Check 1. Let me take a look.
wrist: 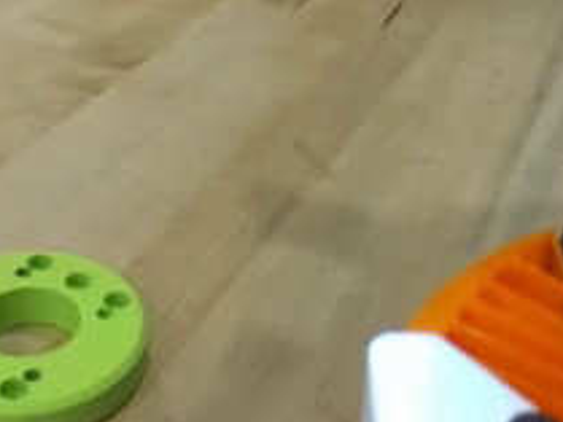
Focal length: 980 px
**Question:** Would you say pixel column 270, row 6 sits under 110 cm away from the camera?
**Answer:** Yes

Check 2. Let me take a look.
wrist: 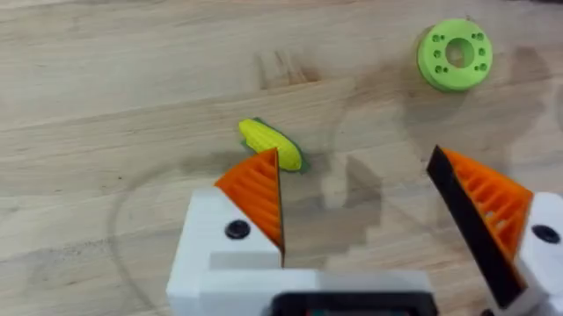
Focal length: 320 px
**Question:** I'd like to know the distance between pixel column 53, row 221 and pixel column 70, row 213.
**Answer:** 1.8 cm

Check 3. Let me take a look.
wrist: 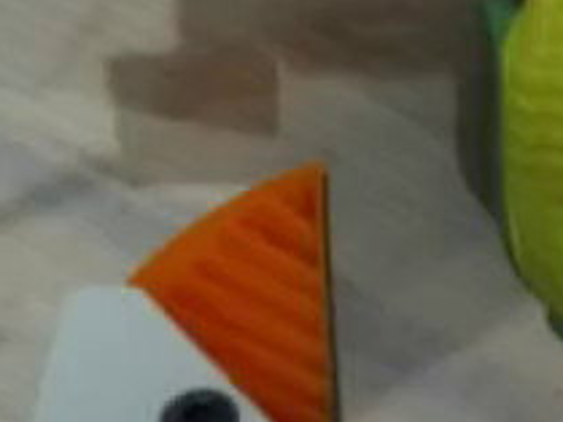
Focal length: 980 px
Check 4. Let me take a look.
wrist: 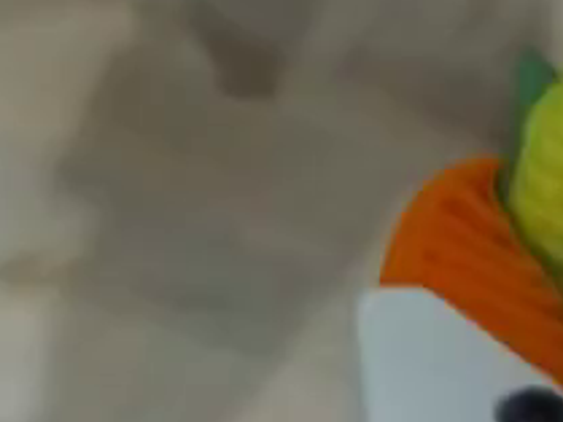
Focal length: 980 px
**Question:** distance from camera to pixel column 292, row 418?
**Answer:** 31.7 cm

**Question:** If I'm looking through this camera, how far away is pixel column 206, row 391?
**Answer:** 30.6 cm

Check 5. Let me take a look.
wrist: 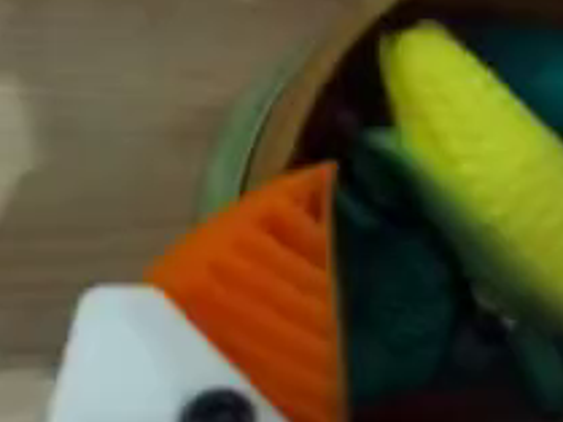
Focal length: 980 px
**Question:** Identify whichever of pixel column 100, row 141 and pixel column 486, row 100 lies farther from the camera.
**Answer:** Pixel column 100, row 141

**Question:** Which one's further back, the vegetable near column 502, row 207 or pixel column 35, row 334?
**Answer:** Pixel column 35, row 334

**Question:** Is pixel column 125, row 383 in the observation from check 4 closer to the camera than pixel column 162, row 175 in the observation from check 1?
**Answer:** Yes

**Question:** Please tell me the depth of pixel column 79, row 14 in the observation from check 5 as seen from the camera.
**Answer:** 28.6 cm

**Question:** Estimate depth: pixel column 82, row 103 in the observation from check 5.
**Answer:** 28.5 cm

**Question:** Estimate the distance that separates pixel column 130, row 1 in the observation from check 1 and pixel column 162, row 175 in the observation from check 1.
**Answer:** 20.3 cm

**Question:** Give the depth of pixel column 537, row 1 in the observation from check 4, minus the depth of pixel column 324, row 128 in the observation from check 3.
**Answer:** 8.2 cm

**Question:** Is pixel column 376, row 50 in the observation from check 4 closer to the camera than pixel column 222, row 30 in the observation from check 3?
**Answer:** No

